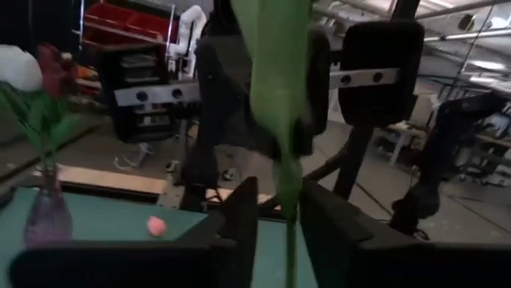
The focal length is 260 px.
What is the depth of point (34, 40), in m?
3.73
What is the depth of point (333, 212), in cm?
7.3
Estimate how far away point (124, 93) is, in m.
0.14
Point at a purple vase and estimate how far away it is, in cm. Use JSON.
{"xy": [49, 225], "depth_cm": 43.6}
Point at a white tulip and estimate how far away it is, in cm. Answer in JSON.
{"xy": [20, 69], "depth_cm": 31.6}
